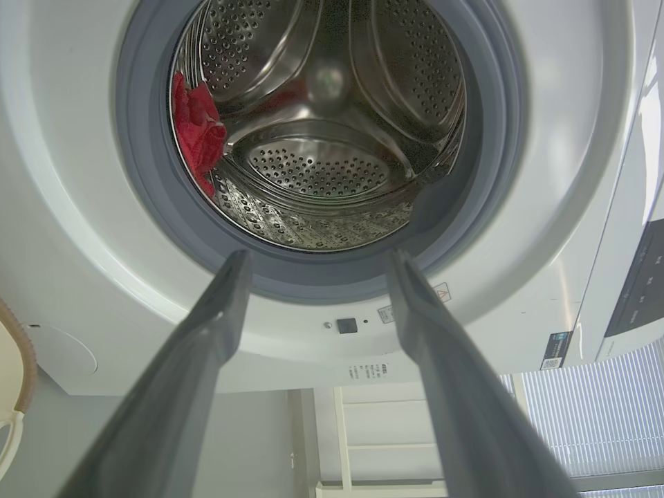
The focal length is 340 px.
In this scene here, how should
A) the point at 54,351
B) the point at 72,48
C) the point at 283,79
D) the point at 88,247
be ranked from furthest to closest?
the point at 283,79
the point at 54,351
the point at 88,247
the point at 72,48

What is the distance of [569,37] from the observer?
0.772 feet

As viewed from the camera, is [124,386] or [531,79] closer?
[531,79]

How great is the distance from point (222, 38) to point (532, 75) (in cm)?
53.2

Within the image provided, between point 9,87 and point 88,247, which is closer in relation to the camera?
point 9,87

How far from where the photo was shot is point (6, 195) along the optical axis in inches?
12.00

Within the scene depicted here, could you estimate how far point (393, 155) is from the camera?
2.251 feet

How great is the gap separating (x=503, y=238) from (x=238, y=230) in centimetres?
29.7

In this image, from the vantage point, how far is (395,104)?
0.619m

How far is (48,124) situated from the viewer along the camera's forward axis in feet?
0.929

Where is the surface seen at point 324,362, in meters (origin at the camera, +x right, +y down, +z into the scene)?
(-0.009, 0.141, 0.423)

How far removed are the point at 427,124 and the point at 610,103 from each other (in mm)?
404

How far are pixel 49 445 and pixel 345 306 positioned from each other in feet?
1.698

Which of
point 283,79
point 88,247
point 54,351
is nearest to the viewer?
point 88,247

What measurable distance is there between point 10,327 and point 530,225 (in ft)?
1.740

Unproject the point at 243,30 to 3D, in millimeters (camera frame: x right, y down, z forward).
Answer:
(-155, -381, 569)

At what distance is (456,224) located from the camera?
325 mm

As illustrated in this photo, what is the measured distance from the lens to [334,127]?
66.1 centimetres

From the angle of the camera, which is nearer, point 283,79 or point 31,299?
point 31,299

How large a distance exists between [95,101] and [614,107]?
416mm

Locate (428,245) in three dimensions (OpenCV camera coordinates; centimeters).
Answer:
(9.7, -0.3, 34.6)

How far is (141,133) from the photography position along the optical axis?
0.290 m

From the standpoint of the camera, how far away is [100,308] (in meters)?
0.386
